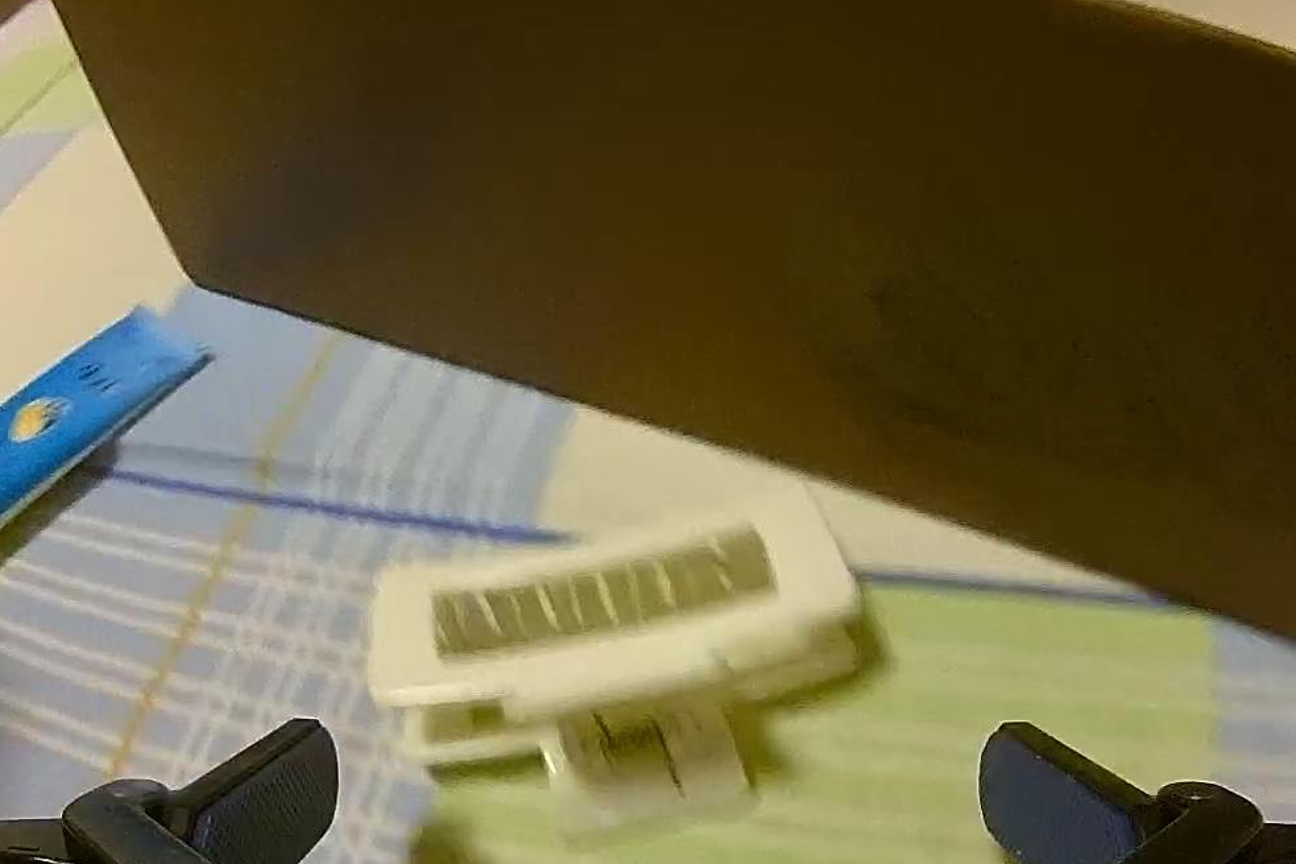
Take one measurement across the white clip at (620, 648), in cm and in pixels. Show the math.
True span: about 5.2 cm
Edges: (598, 537), (653, 816)
Span in the image = sqrt((653 - 598)^2 + (816 - 537)^2) = 284 px
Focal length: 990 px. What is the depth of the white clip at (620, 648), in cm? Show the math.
Depth = focal length * true span / span in the image = 990 * 5.2 / 284 = 18.1 cm
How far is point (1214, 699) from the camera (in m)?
0.170
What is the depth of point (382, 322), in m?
0.245
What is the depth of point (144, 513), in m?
0.231
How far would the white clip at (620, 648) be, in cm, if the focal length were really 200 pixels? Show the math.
Depth = focal length * true span / span in the image = 200 * 5.2 / 284 = 3.7 cm
